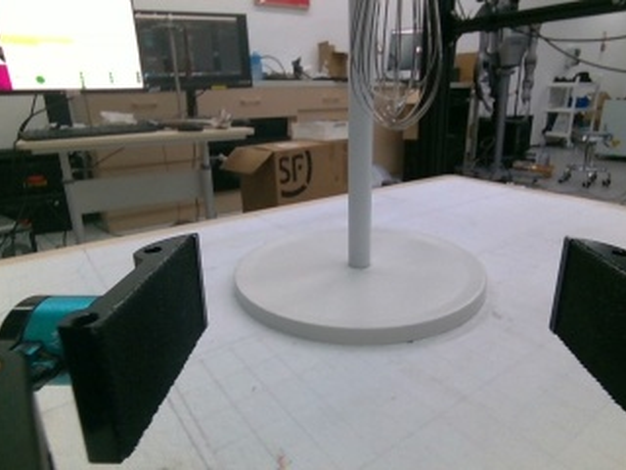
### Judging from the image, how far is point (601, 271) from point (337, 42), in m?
3.88 m.

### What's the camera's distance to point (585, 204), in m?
0.58 m.

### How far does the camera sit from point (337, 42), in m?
3.59 m.

